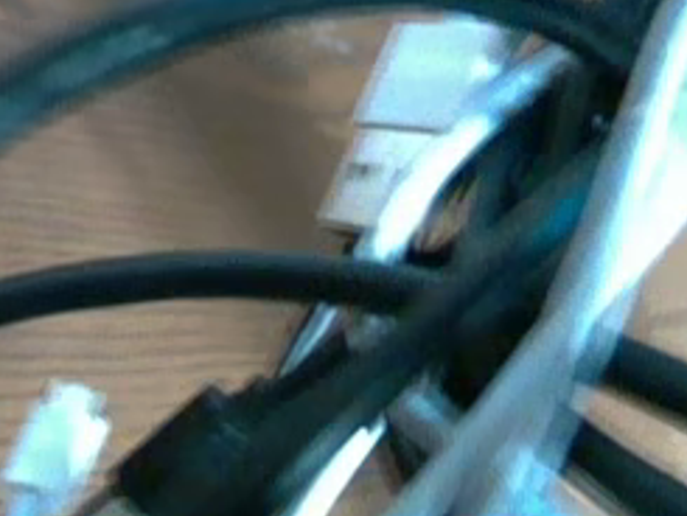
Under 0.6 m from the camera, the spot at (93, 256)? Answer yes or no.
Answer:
Yes.
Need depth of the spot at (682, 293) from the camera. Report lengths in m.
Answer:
0.770 m.
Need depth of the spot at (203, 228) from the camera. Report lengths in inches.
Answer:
The spot at (203, 228) sits about 11.2 in away.
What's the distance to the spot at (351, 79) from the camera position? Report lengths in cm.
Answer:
Maybe 39.8 cm.
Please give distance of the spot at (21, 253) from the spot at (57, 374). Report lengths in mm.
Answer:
Roughly 31 mm in a straight line.
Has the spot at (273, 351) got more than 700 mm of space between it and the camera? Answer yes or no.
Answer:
No.
